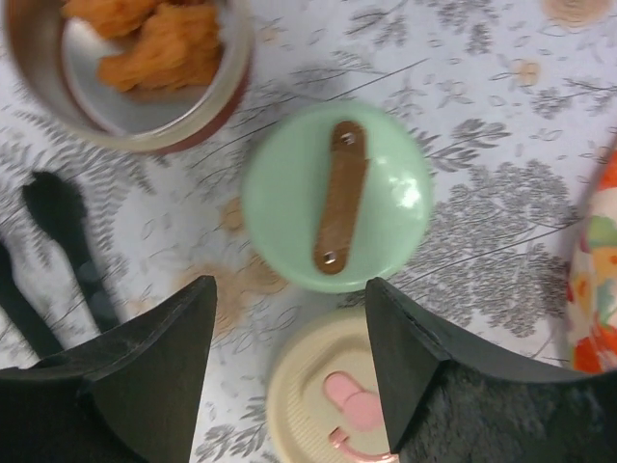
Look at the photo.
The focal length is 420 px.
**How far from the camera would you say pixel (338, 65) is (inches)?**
Roughly 9.7 in.

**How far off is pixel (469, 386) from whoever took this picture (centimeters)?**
That's 6.3 cm.

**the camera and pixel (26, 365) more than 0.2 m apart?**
Yes

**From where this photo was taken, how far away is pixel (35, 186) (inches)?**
It's 9.2 in away.

